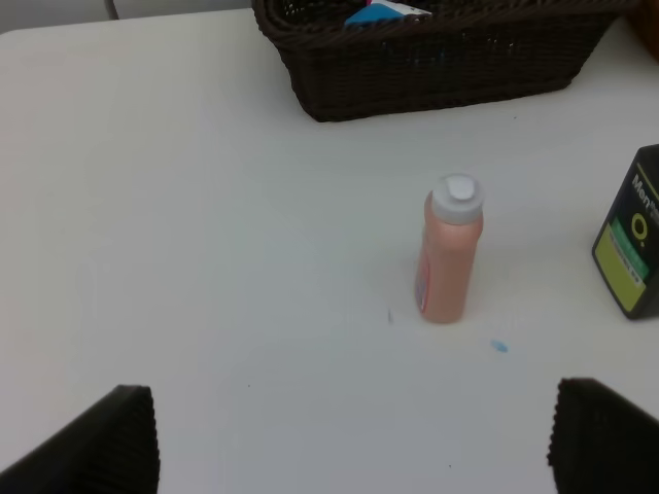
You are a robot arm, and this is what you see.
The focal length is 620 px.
the pink bottle near (452, 252) depth value ... 35.7 centimetres
viewer distance to the surface at (457, 274) ... 37.3 centimetres
the surface at (419, 285) camera range ... 40.8 centimetres
the pink bottle near (452, 252) ↔ the surface at (457, 274) distance ... 2.2 centimetres
distance from camera to the surface at (139, 188) ... 52.0 centimetres
measured depth of the surface at (84, 51) ... 65.0 centimetres
